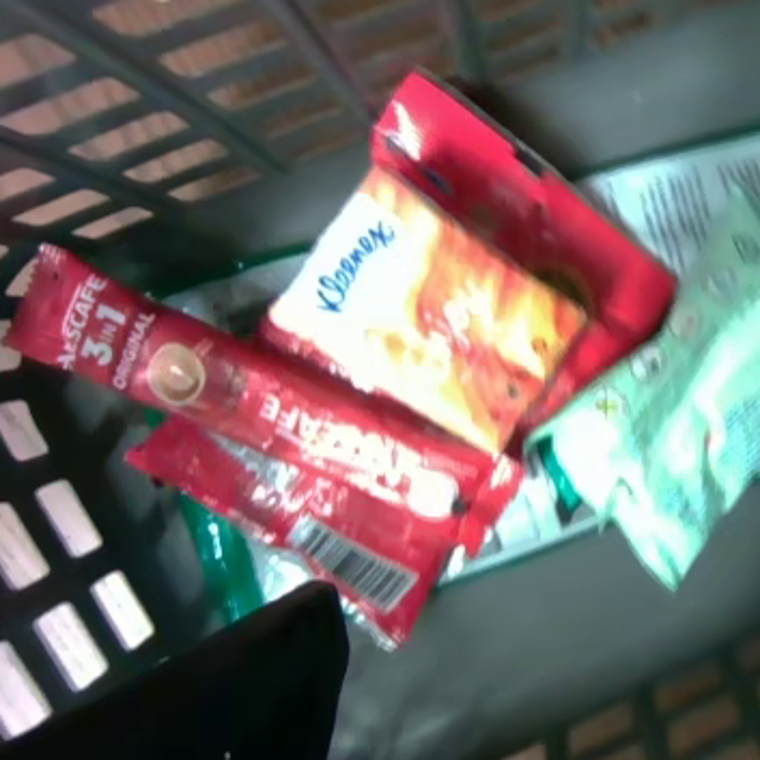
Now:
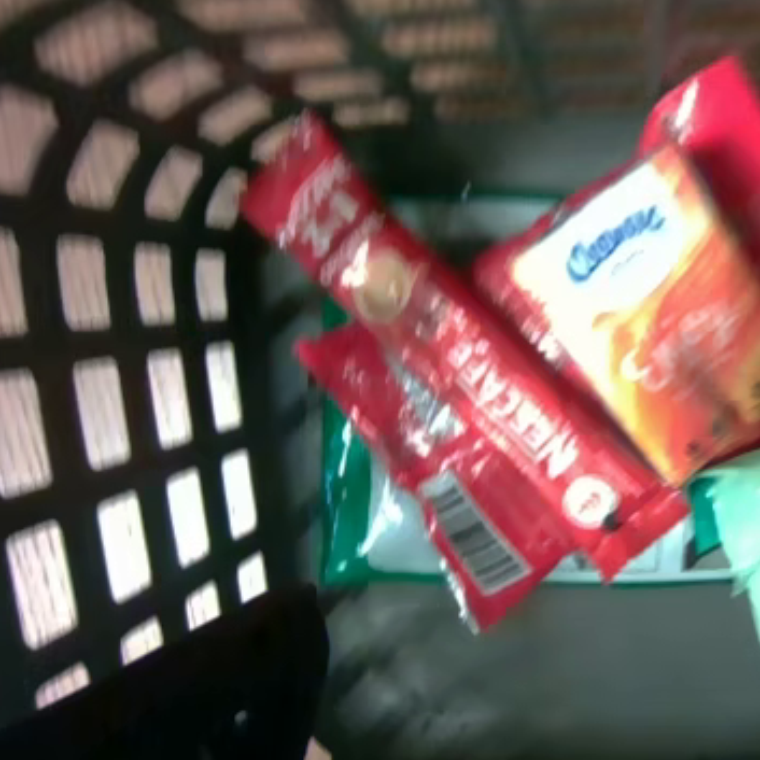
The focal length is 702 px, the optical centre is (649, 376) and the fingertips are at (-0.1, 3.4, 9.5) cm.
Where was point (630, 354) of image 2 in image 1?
[405, 356]
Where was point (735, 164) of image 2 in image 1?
[463, 160]
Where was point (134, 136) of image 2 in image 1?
out of view
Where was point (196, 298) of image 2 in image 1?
[9, 450]
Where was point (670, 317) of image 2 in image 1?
[431, 312]
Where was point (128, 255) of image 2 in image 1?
out of view
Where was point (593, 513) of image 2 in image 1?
[440, 504]
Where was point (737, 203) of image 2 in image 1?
[478, 193]
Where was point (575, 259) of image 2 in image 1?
[326, 291]
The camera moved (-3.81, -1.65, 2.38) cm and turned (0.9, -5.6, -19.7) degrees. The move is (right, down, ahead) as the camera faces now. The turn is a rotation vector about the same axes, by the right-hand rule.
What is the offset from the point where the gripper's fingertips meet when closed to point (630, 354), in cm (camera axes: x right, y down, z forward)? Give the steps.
Same point in image 1: (405, 356)
Lens distortion: small
Corrected for the turn = (405, 356) rotated by (-0.9, 5.6, 19.7) degrees = (497, 300)
Disparity in x = 497 - 630 = -133 px
Pixels from centre = 497 - 649 = -152 px
Depth = (focal length * move right - pixels from centre * move ahead) / disparity = (702 * (-3.81) - (-152) * 2.38) / (-133) = (-2674.62 - (-361.76)) / (-133) = -2312.86 / (-133) = 17.4 cm
Right of the camera = (x - centre x) * depth / focal length = (630 - 649) * 17.4 / 702 = -0.5 cm
Down from the camera = (y - centre y) * depth / focal length = (354 - 376) * 17.4 / 702 = -0.5 cm
Offset = (right, down, depth) - fingertips = (-0.5, -0.5, 17.4) - (-0.1, 3.4, 9.5) = (-0.4, -3.9, 7.9) cm
Is that point where the fingertips would close? no
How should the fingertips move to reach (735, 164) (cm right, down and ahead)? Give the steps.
Same point in image 1: (463, 160)
Lens distortion: small
Corrected for the turn = (463, 160) rotated by (-0.9, 5.6, 19.7) degrees = (614, 138)
Disparity in x = 614 - 735 = -121 px
Pixels from centre = 614 - 649 = -35 px
Depth = (focal length * move right - pixels from centre * move ahead) / disparity = (702 * (-3.81) - (-35) * 2.38) / (-121) = (-2674.62 - (-83.3)) / (-121) = -2591.32 / (-121) = 21.4 cm
Right of the camera = (x - centre x) * depth / focal length = (735 - 649) * 21.4 / 702 = 2.6 cm
Down from the camera = (y - centre y) * depth / focal length = (164 - 376) * 21.4 / 702 = -6.5 cm
Offset = (right, down, depth) - fingertips = (2.6, -6.5, 21.4) - (-0.1, 3.4, 9.5) = (2.7, -9.9, 11.9) cm
Is that point where the fingertips would close? no
